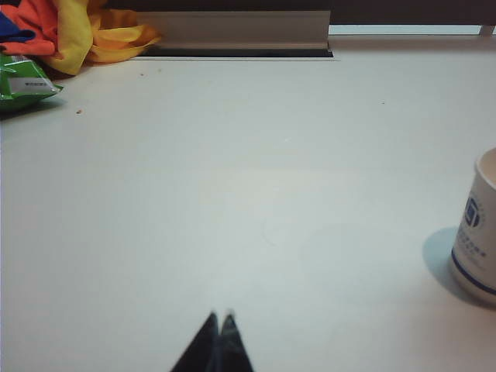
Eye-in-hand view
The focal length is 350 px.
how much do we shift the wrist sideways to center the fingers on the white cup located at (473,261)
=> right 14.6 cm
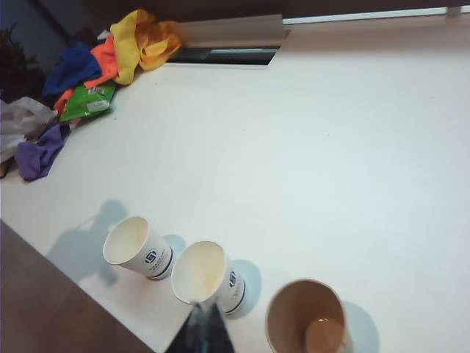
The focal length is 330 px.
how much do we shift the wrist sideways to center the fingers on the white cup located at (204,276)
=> left 4.0 cm
